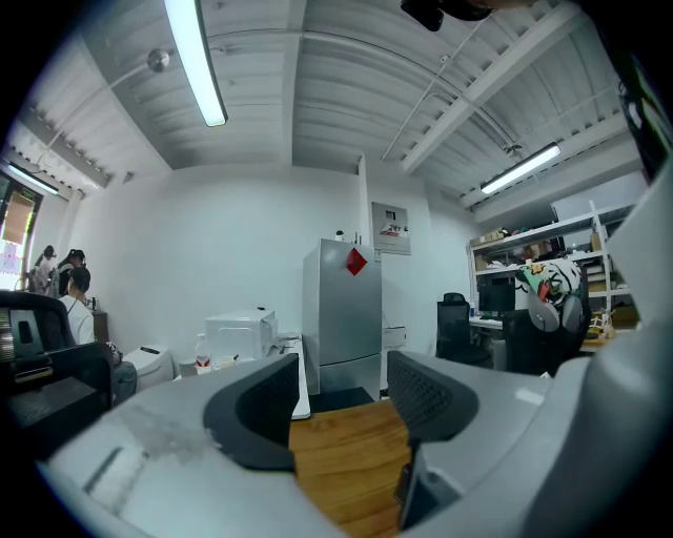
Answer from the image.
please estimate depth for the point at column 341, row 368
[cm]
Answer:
Approximately 95.7 cm
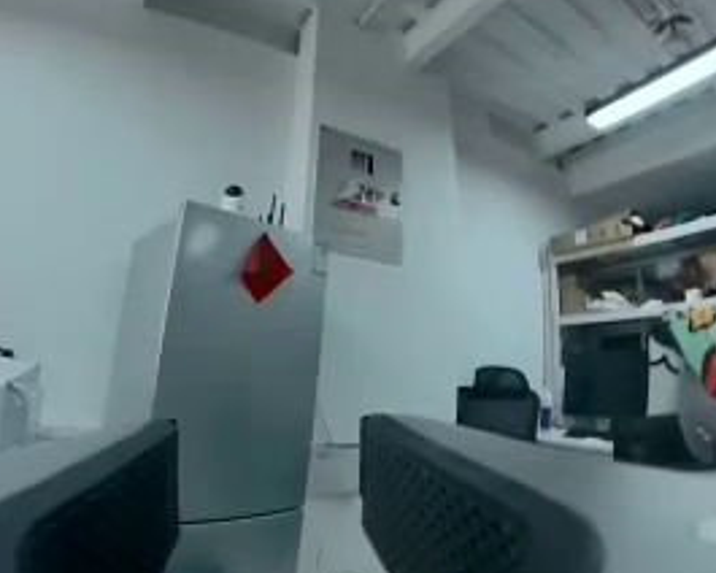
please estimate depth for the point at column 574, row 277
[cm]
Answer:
Approximately 269.0 cm
